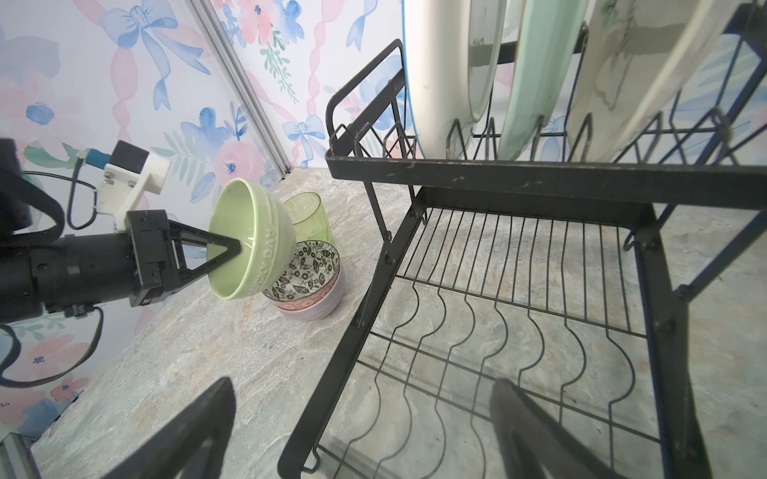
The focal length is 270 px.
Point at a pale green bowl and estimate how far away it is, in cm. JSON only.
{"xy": [235, 222], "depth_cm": 31.5}
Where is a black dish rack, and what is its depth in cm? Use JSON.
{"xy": [515, 290], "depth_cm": 34.4}
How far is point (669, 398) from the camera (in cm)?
21.9
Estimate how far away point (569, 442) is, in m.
0.06
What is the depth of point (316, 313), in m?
0.36
